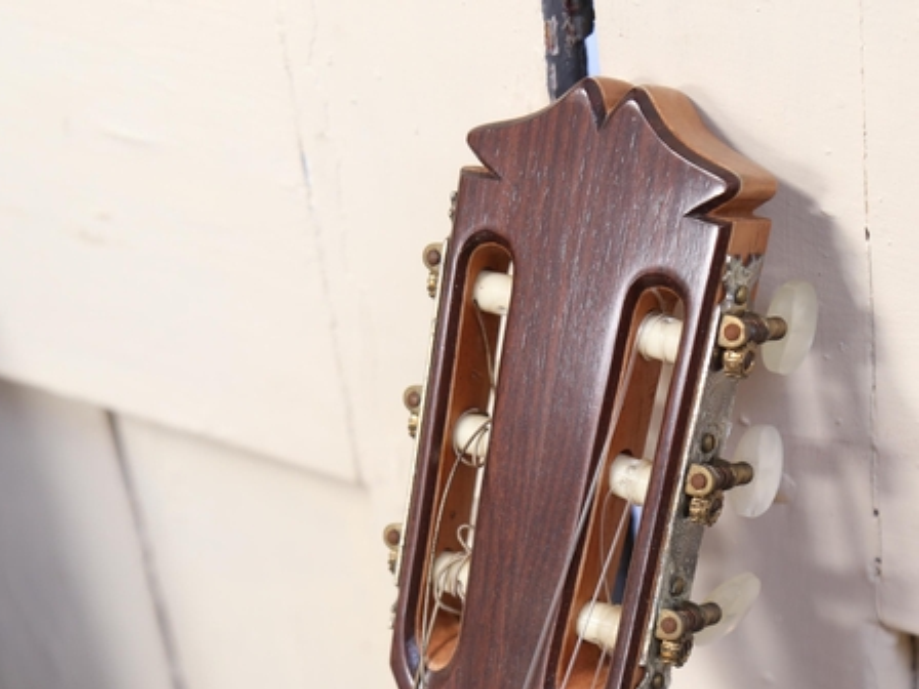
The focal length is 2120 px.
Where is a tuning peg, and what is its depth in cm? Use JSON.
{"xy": [796, 322], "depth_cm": 49.9}
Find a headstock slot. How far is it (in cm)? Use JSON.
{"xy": [612, 517], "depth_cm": 53.0}
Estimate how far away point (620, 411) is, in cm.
51.3
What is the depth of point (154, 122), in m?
0.645
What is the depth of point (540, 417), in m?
0.521
